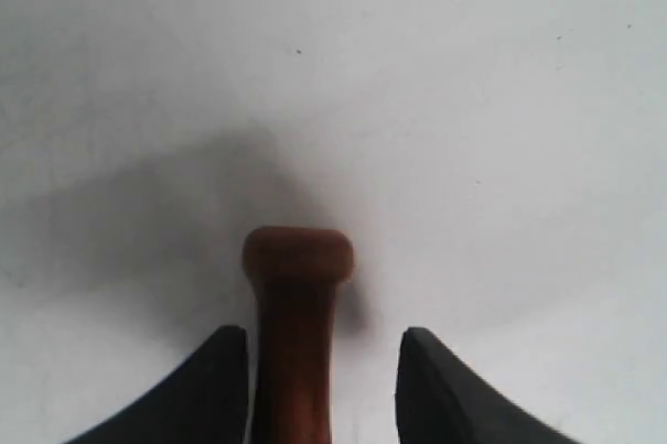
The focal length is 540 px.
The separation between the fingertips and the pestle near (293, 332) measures 2 centimetres.
